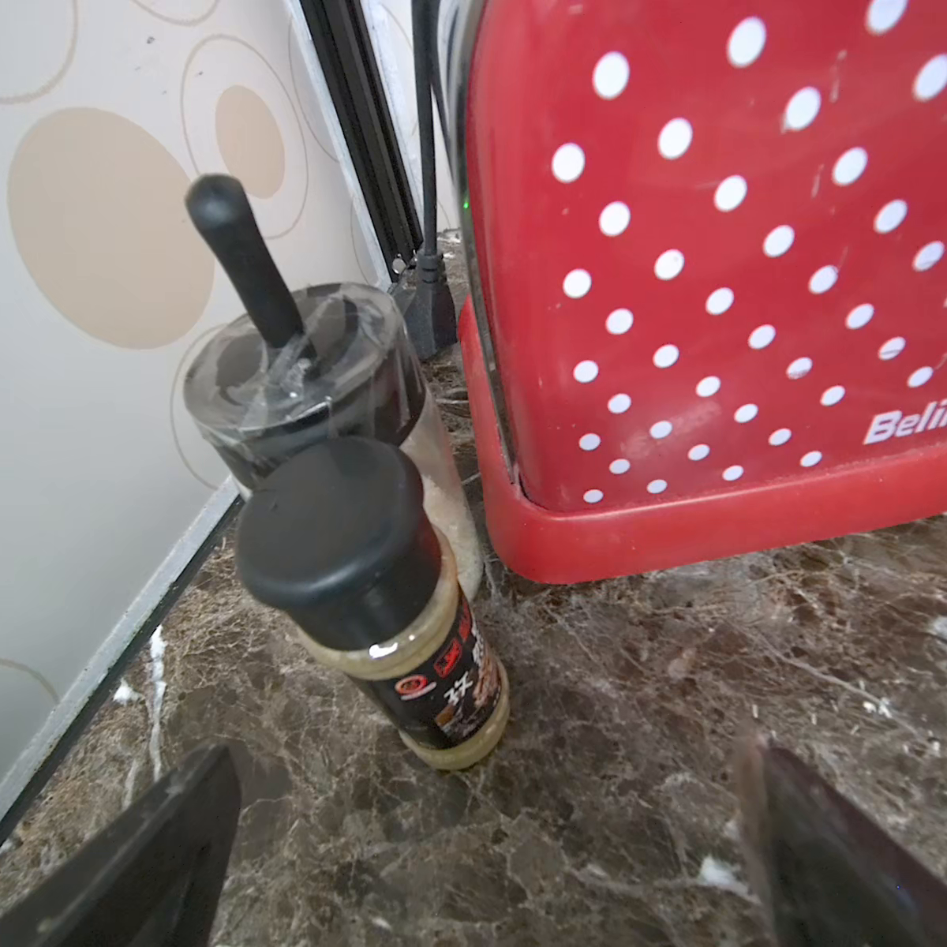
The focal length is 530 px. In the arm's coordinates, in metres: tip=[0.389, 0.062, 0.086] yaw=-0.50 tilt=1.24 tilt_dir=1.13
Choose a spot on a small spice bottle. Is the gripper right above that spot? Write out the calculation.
Small spice bottle: at (344, 557)
Where the gripper would land: (536, 865)
Error right in the image ≈ -0.024 m
Error up in the image ≈ 0.029 m
Image right, in the arm's axes = (cos(yaw), sin(yaw)) = (cos(-0.50), sin(-0.50)) = (0.878, -0.479)
Image up, in the arm's axes = (-sin(yaw), cos(yaw)) = (0.479, 0.878)
Move = error right * image right + error up * image up = -0.024 * (0.878, -0.479) + 0.029 * (0.479, 0.878) = (-0.007, 0.037) m
Target = tip + move = (0.389, 0.062) + (-0.007, 0.037) = (0.382, 0.099) m
Distance to move = sqrt((-0.007)^2 + 0.037^2) = 0.038 m
Lined up (within 0.02 m)? 0.038 >= 0.02, so no
